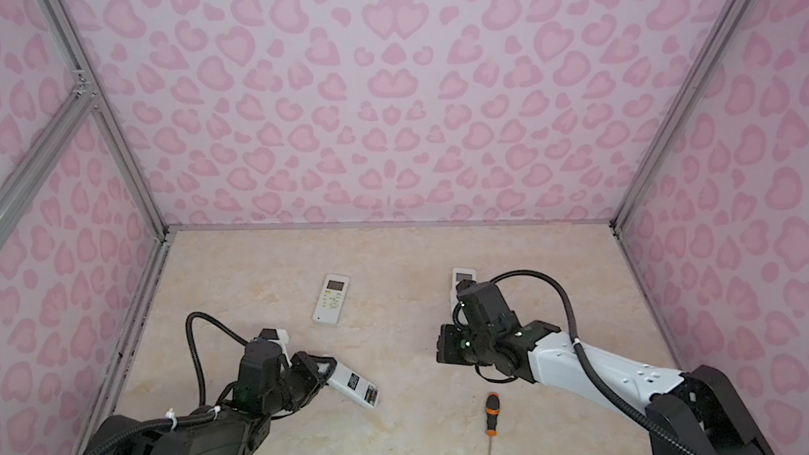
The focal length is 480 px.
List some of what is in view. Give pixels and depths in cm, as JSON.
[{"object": "orange black screwdriver", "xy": [492, 406], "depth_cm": 91.4}, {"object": "white remote control", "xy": [332, 297], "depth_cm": 106.8}]
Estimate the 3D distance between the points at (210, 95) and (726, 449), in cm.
99.7
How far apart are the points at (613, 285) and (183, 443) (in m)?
1.001
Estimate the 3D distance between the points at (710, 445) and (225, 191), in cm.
104.4
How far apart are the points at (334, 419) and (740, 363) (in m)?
0.759
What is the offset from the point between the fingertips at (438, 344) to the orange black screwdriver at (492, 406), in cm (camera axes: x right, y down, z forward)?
10.0, 11.7, -0.9
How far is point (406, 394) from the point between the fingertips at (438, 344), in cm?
11.9
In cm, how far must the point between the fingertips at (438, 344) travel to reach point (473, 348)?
14.5
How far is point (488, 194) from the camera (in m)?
1.204
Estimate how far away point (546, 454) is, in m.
0.870
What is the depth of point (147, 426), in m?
0.506
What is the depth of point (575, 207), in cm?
124.0
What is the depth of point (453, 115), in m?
1.035
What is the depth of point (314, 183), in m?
1.162
